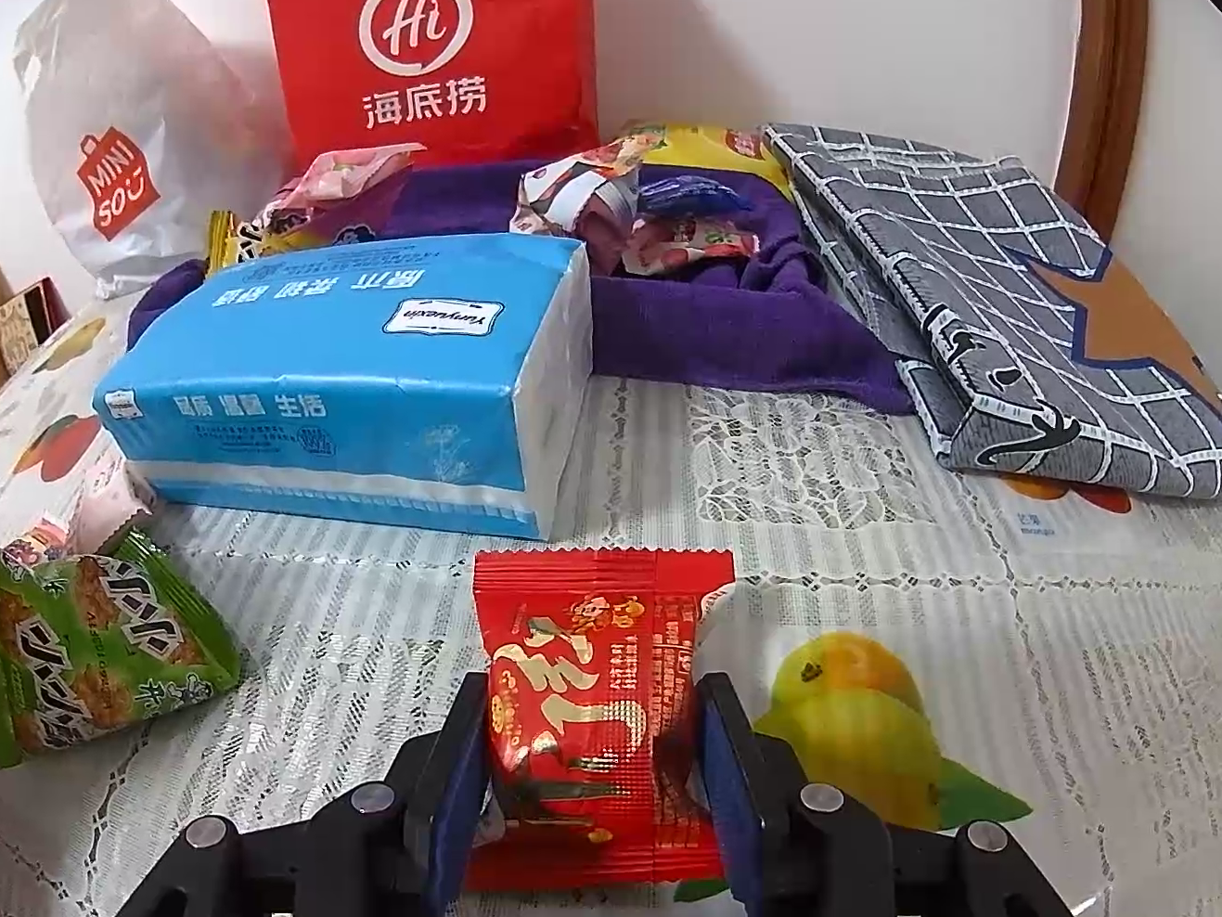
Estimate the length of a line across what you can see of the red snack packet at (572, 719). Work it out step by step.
Physical size: about 3.8 cm
Edge pixels: (488, 717), (697, 722)
Apparent size = sqrt((697 - 488)^2 + (722 - 717)^2) = 209 px
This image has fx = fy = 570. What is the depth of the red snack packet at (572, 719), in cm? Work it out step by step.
Depth = focal length * physical size / apparent size = 570 * 3.8 / 209 = 10.4 cm
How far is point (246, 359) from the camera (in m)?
0.124
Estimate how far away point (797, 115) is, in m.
0.365
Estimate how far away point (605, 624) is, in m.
0.109
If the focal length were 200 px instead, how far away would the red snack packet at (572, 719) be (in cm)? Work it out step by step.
Depth = focal length * physical size / apparent size = 200 * 3.8 / 209 = 3.6 cm
